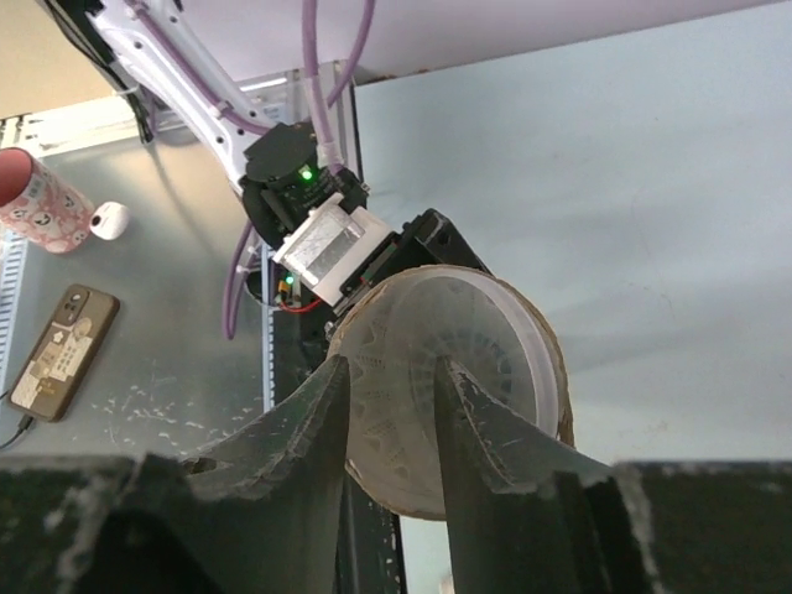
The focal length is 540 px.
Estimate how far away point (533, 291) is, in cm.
59.0
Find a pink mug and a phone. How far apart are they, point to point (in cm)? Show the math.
Pink mug: pixel (10, 188), depth ≈ 60.9 cm
Phone: pixel (87, 308), depth ≈ 65.8 cm
Difference in the image plane ≈ 15.3 cm
Depth difference = 65.8 - 60.9 = 4.9 cm
Straight-line distance = √(difference in the image plane² + depth difference²) = √(15.3² + 4.9²) = 16.1 cm
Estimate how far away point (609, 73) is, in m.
0.68
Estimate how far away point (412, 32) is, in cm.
71.7
